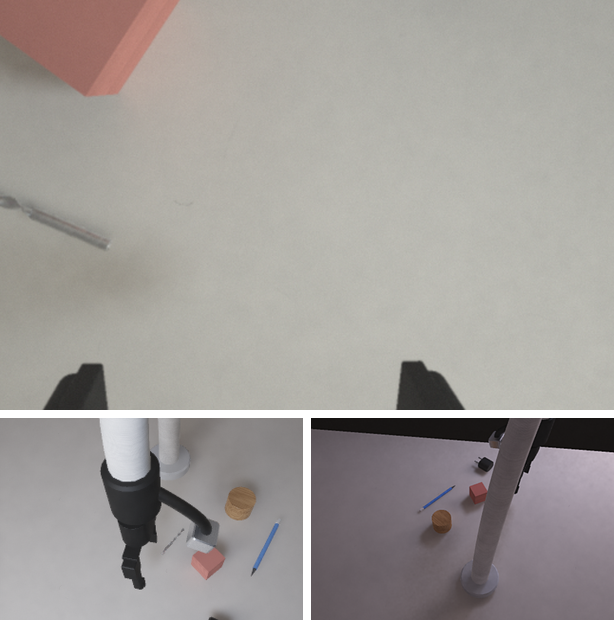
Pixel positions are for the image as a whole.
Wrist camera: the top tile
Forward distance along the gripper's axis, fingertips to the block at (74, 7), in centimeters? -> 3.8 centimeters
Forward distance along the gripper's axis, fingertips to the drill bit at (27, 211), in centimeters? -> 6.9 centimeters
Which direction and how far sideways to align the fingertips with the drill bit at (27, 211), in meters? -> left 0.079 meters
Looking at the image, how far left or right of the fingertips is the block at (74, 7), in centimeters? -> left 4.5 centimeters
